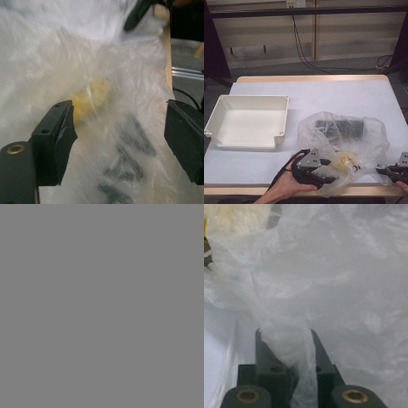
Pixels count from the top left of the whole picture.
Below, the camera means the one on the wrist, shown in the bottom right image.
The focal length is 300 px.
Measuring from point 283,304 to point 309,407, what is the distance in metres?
0.071

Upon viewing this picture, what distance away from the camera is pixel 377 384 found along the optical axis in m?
0.129

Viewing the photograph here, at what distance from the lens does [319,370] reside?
3.29 inches

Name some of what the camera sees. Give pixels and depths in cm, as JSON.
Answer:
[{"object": "bag", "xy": [302, 365], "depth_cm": 8.7}]

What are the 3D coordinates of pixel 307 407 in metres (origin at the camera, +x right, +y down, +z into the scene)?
(0.000, 0.027, 0.079)

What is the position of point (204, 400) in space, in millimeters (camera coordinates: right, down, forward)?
(-42, 39, 116)

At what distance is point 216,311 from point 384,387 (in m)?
0.092

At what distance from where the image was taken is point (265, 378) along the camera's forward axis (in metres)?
0.079

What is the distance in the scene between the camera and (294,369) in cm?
8.7

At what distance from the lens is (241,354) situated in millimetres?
133

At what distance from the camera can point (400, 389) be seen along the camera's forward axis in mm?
126

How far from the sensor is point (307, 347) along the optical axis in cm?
9.2

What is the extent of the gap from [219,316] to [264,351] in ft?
0.241

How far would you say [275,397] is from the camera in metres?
0.080
